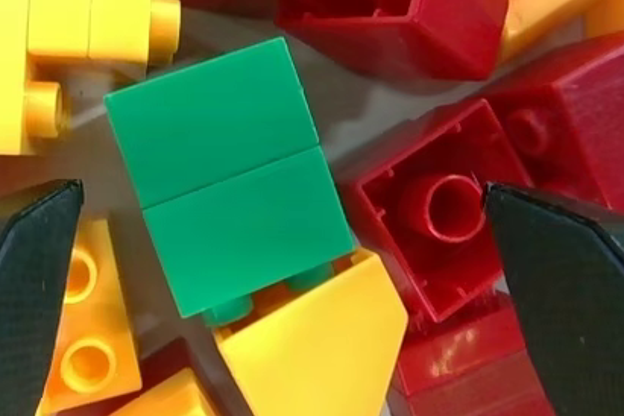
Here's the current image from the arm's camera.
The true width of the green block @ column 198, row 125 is 18 mm.
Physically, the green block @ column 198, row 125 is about 30 mm in length.
